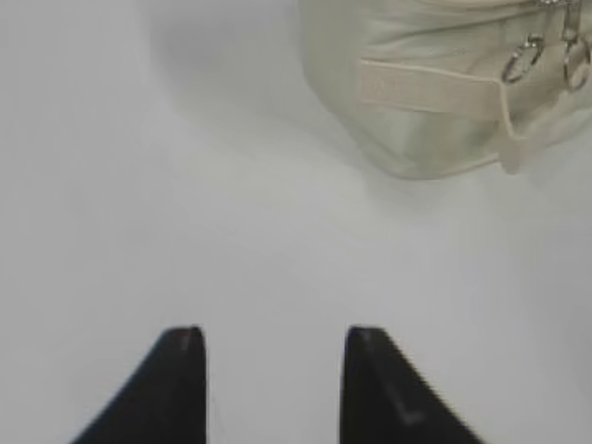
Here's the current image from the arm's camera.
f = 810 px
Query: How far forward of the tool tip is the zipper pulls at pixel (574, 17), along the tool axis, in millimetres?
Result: 289
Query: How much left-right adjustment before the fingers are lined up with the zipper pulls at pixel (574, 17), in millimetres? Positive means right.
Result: 147
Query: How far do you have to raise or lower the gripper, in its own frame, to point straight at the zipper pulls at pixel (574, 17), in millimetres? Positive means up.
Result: 2
